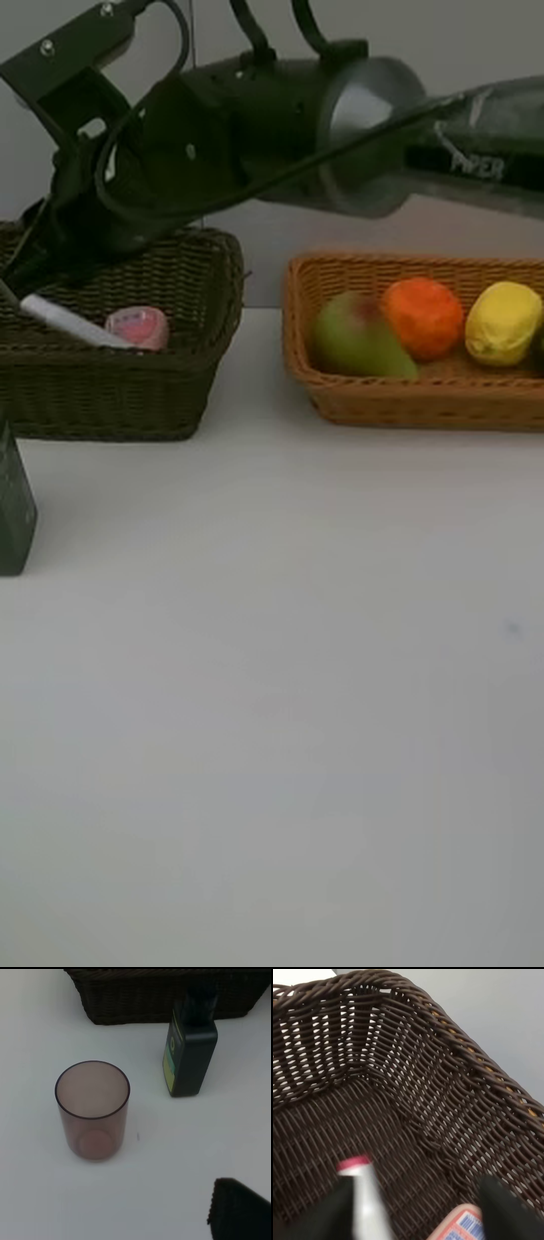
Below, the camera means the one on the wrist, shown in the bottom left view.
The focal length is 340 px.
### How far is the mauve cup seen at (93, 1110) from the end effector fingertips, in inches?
10.2 in

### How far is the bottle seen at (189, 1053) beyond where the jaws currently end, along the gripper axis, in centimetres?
24.4 cm

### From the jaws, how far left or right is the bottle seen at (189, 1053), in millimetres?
97 mm to the right

